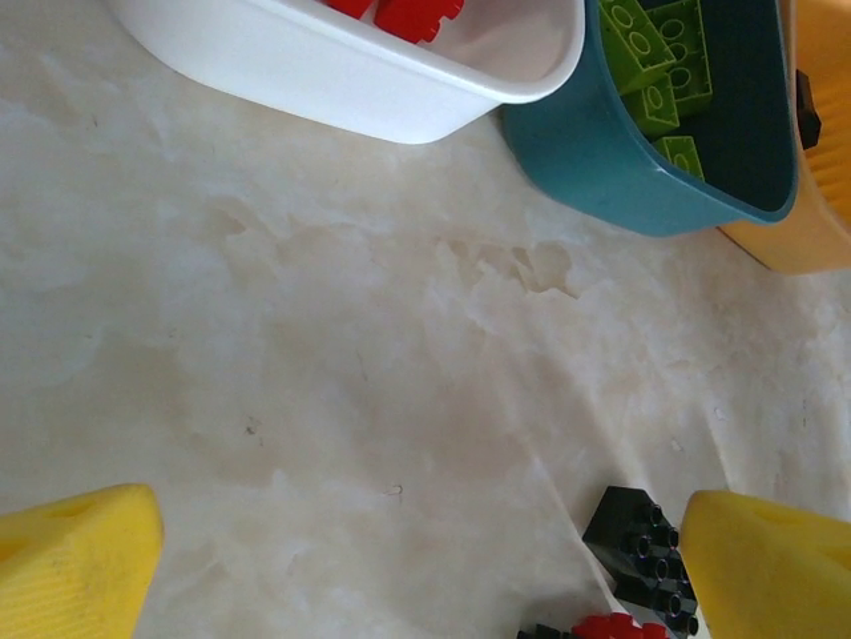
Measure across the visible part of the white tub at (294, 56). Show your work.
True size ≈ 12.7 cm
Opposite edges: (181, 71), (571, 71)
Size in pixels = 571 − 181 = 390 px
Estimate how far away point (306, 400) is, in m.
0.177
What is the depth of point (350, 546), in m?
0.177
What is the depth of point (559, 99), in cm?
20.9
